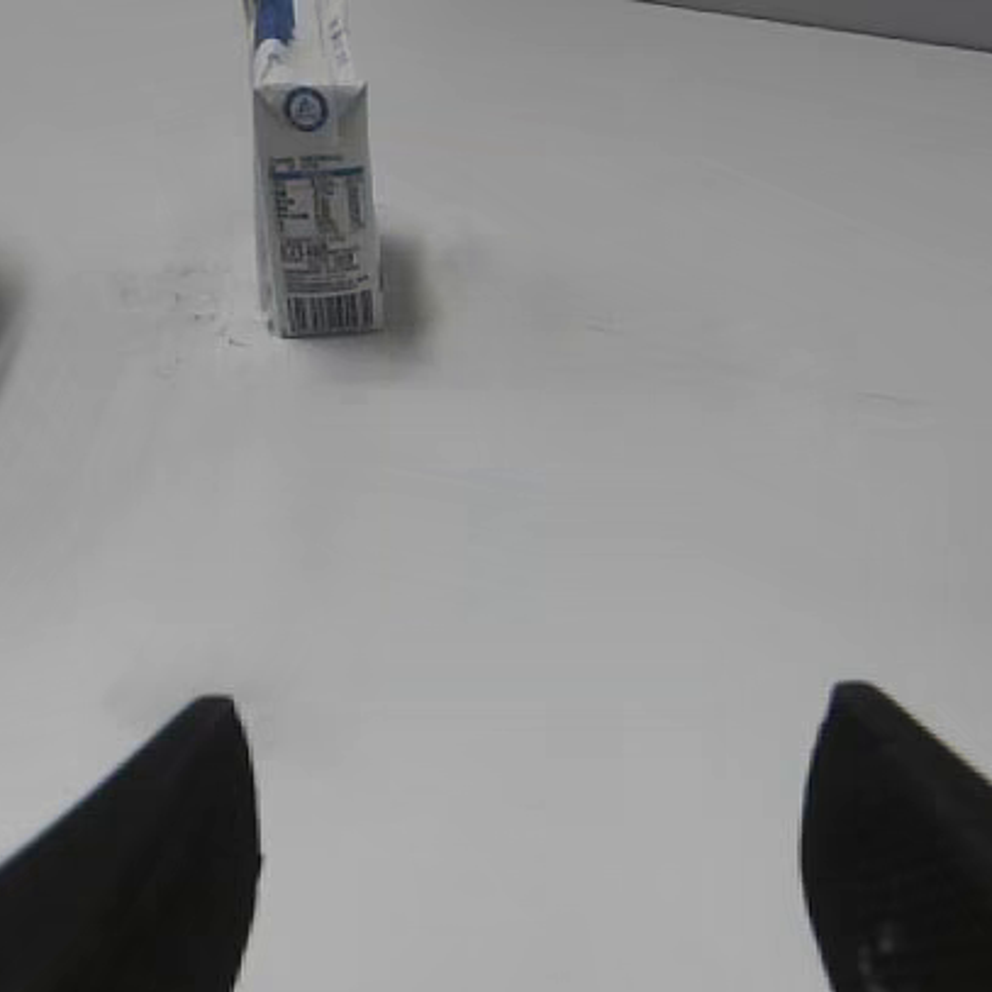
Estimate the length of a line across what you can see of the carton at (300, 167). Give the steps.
Real size ≈ 3.8 cm
Edge pixels: (253, 170), (368, 164)
Size in pixels = √((368 - 253)² + (170 - 164)²) = 115 px
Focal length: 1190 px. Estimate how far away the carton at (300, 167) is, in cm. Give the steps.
Depth = focal length · real size / size in pixels = 1190 · 3.8 / 115 = 39.3 cm
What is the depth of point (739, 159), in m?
0.558
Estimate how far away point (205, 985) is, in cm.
10.3
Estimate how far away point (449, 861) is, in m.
0.320
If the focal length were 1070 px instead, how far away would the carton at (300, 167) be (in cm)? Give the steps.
Depth = focal length · real size / size in pixels = 1070 · 3.8 / 115 = 35.4 cm
